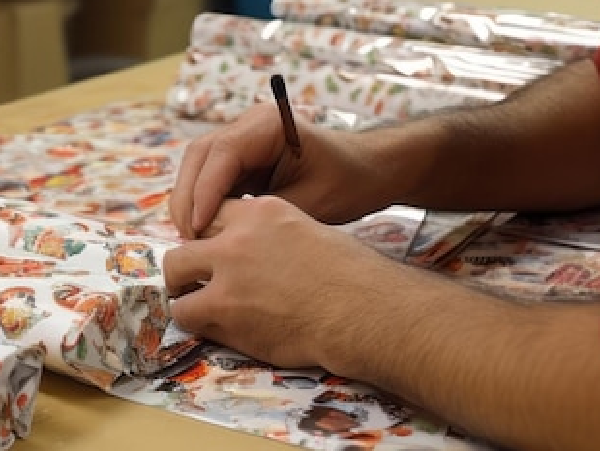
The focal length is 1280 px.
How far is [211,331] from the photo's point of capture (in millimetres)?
884

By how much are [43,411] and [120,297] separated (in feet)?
0.29

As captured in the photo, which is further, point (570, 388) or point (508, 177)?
point (508, 177)

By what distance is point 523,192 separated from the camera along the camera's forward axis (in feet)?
3.88

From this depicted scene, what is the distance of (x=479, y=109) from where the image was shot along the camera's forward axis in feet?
4.07

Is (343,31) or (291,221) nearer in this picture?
(291,221)

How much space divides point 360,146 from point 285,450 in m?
0.43

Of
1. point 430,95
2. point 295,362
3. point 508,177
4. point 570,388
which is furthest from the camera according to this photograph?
point 430,95

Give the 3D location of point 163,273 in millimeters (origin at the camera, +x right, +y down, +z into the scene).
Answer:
(-97, 34, 902)

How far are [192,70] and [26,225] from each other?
561mm

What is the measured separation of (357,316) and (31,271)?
0.72 ft

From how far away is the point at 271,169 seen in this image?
3.61 feet

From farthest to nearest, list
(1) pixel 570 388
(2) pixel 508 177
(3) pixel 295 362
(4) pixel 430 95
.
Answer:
(4) pixel 430 95 > (2) pixel 508 177 > (3) pixel 295 362 > (1) pixel 570 388

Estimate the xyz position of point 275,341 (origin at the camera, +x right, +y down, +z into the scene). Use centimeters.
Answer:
(-2, 8, 85)

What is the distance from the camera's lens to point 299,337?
0.84 m

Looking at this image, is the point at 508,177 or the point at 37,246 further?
the point at 508,177

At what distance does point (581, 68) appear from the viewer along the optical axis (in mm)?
1269

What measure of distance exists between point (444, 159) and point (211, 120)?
36 cm

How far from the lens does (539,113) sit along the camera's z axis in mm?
1229

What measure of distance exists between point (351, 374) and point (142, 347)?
14 centimetres

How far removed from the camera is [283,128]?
1.08m

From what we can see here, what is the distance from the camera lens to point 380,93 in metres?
1.41

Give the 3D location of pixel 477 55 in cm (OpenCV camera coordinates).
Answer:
(20, -19, 146)
